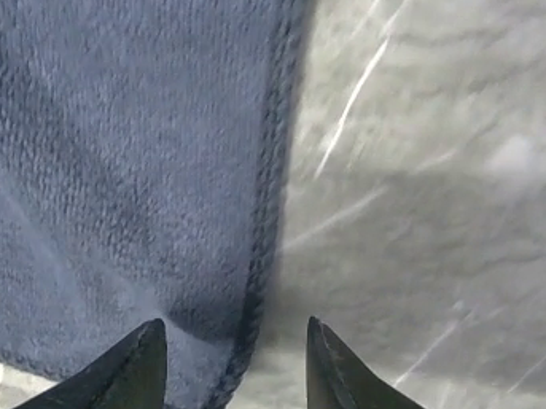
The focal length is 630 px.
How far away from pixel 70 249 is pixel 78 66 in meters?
0.047

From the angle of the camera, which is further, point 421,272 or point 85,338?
point 85,338

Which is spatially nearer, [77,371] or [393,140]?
[393,140]

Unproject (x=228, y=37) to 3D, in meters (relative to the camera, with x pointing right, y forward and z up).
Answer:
(-0.009, 0.128, 0.033)

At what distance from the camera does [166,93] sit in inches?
5.35

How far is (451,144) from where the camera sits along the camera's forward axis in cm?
13.2

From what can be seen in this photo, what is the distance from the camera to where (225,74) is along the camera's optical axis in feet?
0.433

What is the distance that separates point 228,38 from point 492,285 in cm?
8.1

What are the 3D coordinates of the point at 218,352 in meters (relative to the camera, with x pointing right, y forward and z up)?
(-0.015, 0.165, -0.040)

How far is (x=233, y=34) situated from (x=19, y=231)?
76 mm

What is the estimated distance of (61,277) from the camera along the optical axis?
162 mm

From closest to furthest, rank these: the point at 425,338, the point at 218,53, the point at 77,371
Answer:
1. the point at 218,53
2. the point at 425,338
3. the point at 77,371

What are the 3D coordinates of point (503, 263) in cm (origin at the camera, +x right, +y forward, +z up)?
(5.2, 14.3, -1.4)

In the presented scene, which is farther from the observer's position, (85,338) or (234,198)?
(85,338)

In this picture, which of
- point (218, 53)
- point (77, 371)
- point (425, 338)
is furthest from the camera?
point (77, 371)

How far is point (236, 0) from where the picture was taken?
0.125m

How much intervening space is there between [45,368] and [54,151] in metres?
0.071

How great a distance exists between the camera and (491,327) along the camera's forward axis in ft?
0.494

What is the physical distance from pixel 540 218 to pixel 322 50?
0.195 feet

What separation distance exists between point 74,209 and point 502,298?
105 mm

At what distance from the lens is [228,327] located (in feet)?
0.530

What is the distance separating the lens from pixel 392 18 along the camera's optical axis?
0.404 feet

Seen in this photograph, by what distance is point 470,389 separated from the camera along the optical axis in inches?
6.29
